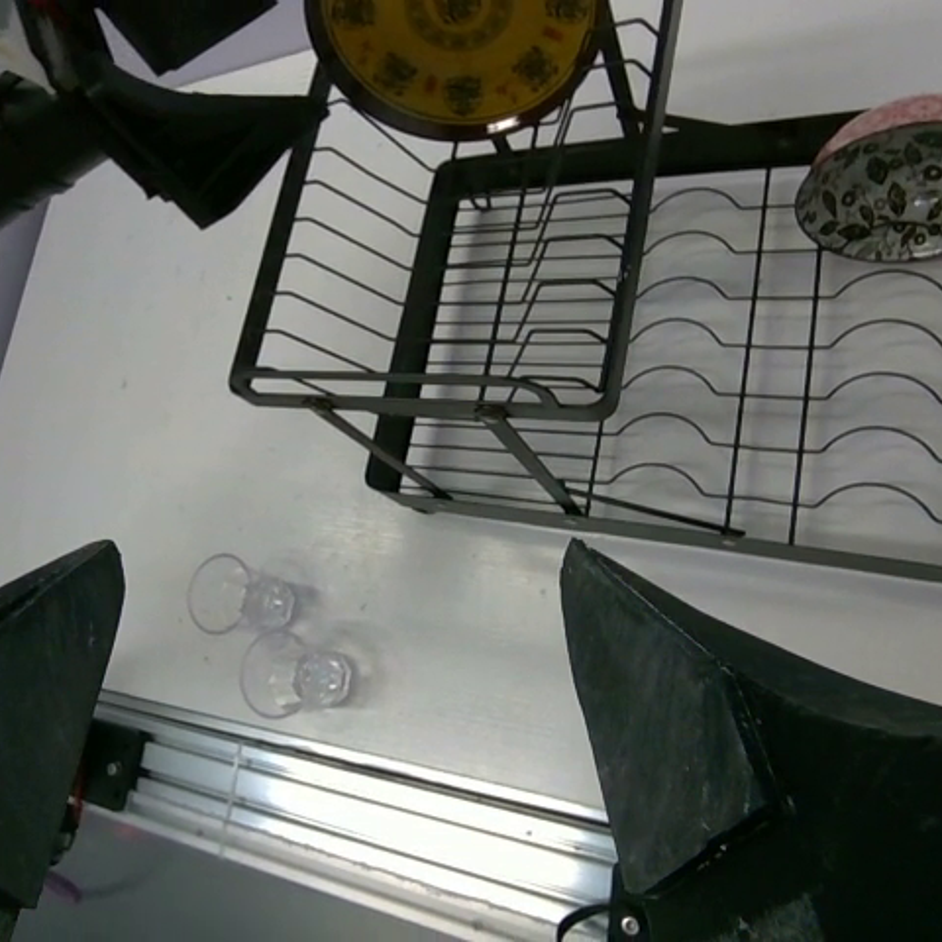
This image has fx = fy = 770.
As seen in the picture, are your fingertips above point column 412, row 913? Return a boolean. true
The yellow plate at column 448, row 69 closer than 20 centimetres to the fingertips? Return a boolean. false
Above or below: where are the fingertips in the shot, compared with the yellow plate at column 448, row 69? below
